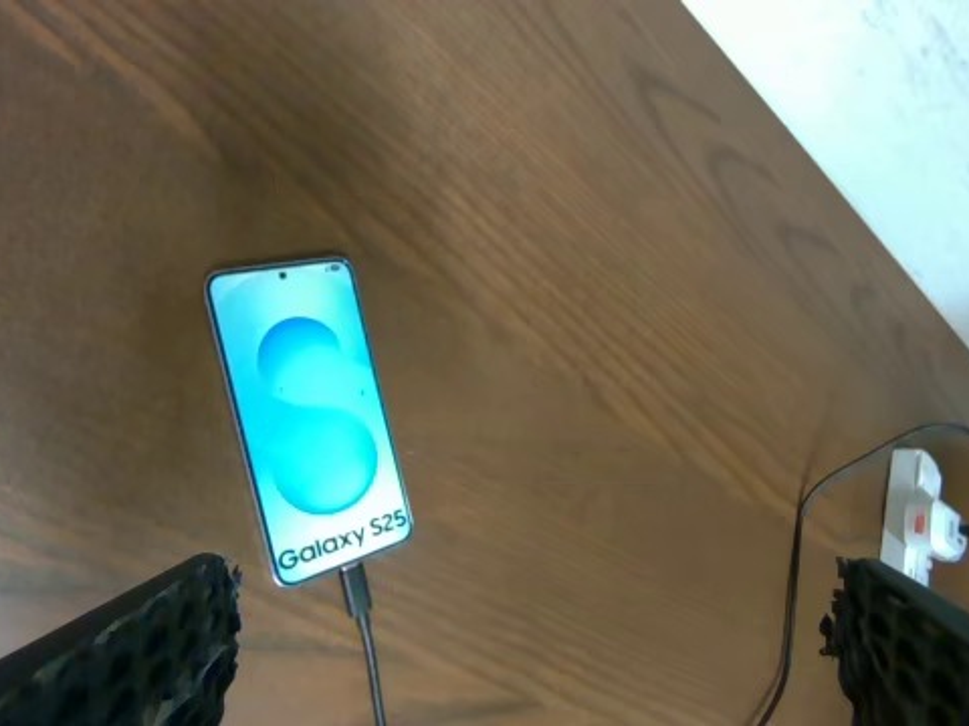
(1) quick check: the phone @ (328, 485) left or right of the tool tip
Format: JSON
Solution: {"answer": "left"}
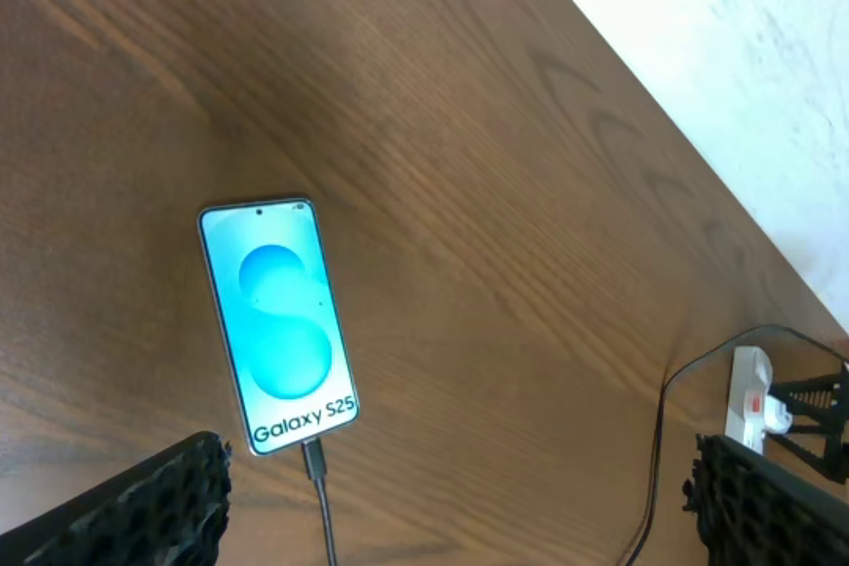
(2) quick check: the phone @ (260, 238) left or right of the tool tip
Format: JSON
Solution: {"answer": "left"}
